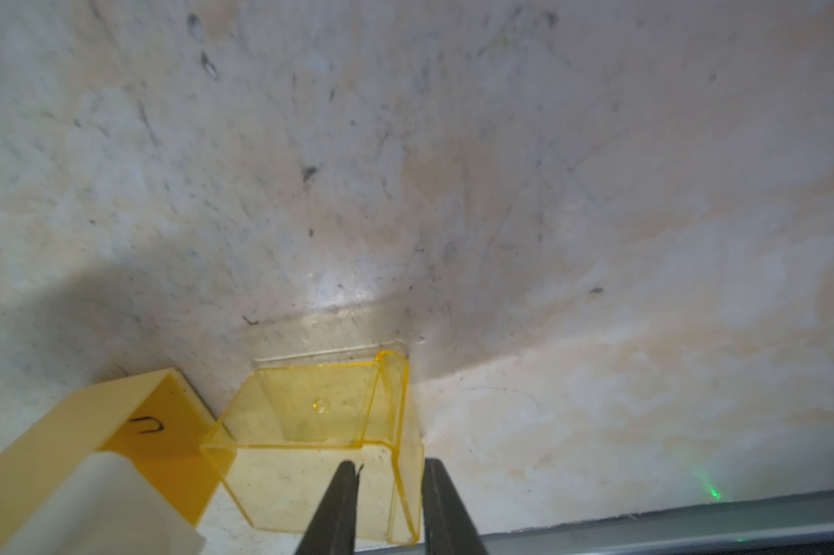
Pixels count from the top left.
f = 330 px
How far would my fingertips travel in a straight line to get to the pencil sharpener at (80, 451)? (in millimeters) Return JSON. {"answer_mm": 90}
